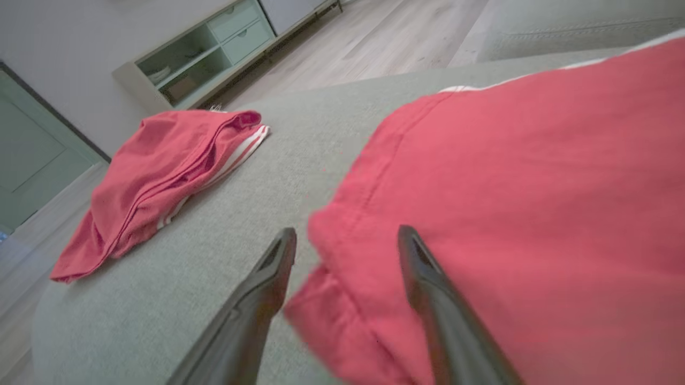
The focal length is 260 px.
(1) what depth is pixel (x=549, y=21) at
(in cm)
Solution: 32.4 cm
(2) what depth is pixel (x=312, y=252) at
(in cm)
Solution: 15.7 cm
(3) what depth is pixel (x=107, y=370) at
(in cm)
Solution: 18.5 cm
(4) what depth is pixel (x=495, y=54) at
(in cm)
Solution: 38.0 cm
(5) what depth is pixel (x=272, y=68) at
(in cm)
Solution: 208.6 cm
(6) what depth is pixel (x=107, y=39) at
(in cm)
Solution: 147.7 cm
